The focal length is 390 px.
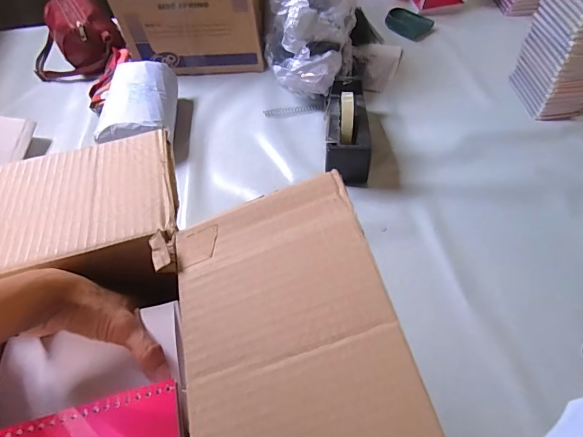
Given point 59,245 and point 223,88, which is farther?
point 223,88

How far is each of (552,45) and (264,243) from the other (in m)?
0.708

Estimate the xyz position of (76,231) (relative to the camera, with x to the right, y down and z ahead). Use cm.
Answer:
(-17.9, 1.0, 33.7)

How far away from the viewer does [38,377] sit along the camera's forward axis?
313mm

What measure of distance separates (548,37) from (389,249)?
0.505 metres

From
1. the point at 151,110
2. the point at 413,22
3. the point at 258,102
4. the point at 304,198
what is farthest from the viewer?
the point at 413,22

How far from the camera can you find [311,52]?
72.0 centimetres

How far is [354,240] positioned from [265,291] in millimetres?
71

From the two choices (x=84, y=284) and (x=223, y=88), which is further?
(x=223, y=88)

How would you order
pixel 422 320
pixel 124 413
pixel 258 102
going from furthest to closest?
pixel 258 102 > pixel 422 320 > pixel 124 413

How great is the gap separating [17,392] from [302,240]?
9.52 inches

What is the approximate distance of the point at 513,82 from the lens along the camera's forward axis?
2.544ft

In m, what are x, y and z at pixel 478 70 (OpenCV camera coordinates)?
(0.420, -0.332, 0.831)

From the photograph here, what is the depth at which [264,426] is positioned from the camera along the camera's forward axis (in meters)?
0.233

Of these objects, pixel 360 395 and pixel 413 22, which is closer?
pixel 360 395

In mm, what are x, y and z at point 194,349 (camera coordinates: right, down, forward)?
(-64, 87, 269)

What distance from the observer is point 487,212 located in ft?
2.082

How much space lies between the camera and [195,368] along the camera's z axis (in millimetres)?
262

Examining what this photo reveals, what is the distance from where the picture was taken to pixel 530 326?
1.746ft

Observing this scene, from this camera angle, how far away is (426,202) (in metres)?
0.667

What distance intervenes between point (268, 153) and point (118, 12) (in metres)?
0.400

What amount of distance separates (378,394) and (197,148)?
626 mm

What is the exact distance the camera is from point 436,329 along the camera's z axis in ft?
1.795
